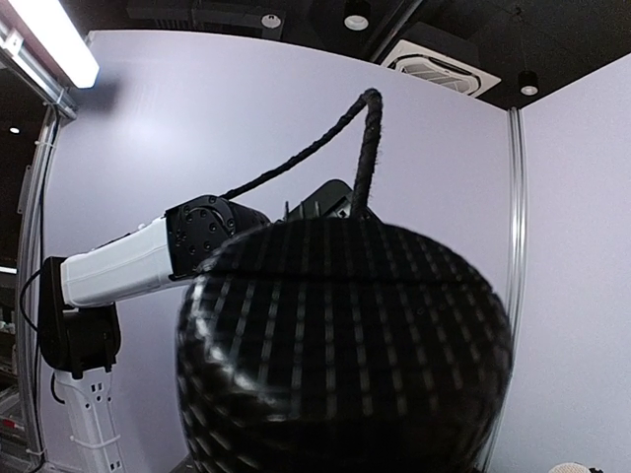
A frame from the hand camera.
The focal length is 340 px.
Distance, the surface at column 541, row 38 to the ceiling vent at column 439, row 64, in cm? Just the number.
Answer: 143.7
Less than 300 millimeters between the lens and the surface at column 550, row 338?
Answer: No.
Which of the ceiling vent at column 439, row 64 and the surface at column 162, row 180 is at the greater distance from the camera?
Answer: ceiling vent at column 439, row 64
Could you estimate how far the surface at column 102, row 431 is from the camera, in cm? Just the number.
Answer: 28.7
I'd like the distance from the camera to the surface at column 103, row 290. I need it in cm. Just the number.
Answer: 27.9
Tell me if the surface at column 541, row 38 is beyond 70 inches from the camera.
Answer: Yes.
